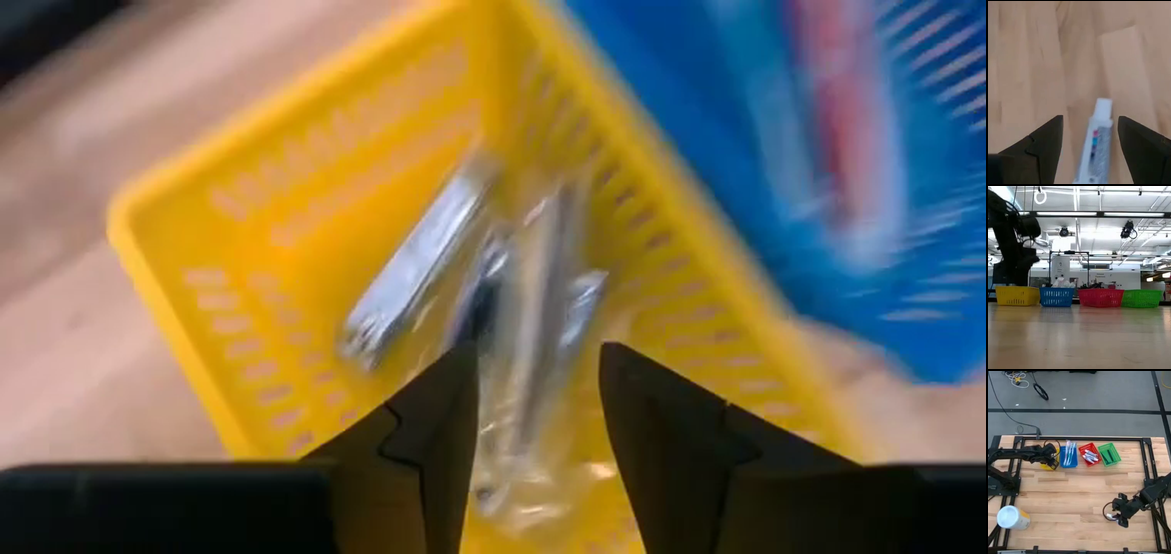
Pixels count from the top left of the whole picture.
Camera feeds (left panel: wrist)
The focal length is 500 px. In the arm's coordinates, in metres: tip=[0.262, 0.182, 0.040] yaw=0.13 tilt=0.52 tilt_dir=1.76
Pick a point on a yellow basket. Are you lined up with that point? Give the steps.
Yellow basket: pixel (232, 232)
Going straight down, the gripper lands at: (537, 368)
Error right in the picture ≈ -0.082 m
Error up in the picture ≈ 0.037 m
Picture right, in the arm's axes = (cos(yaw), sin(yaw)) = (cos(0.13), sin(0.13)) = (0.992, 0.130)
Picture up, in the arm's axes = (-sin(yaw), cos(yaw)) = (-0.130, 0.992)
Move = error right × picture right + error up × picture up = -0.082 × (0.992, 0.130) + 0.037 × (-0.130, 0.992) = (-0.086, 0.026) m
New position = tip + move = (0.262, 0.182) + (-0.086, 0.026) = (0.176, 0.208) m
Distance to move = √((-0.086)² + 0.026²) = 0.090 m
Lined up (within 0.02 m)? 0.090 ≥ 0.02, so no
